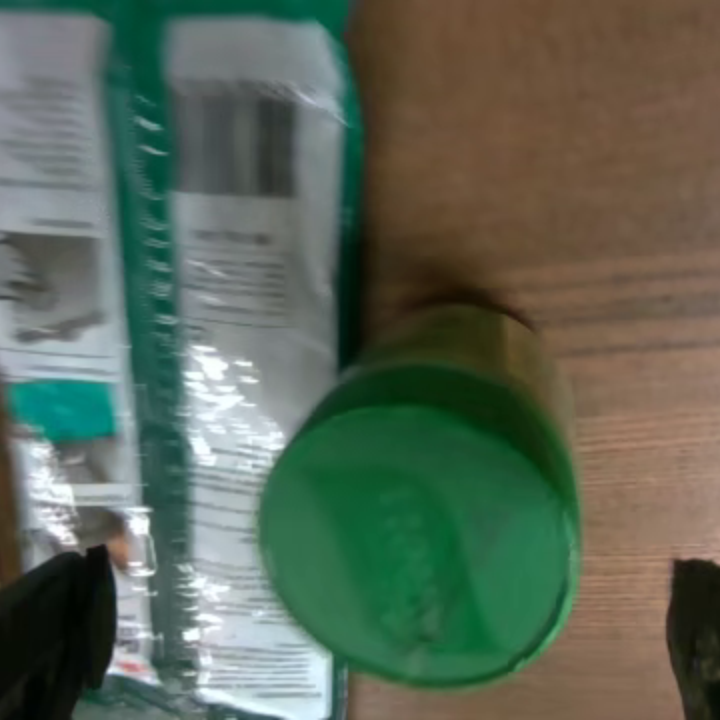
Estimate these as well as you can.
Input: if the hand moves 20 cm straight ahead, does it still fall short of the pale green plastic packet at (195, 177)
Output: No.
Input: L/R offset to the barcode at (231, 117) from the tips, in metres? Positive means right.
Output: -0.040
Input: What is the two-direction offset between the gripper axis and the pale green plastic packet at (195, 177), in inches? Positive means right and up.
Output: -2.0, 1.6
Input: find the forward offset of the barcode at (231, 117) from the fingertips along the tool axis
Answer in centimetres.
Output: 11.7
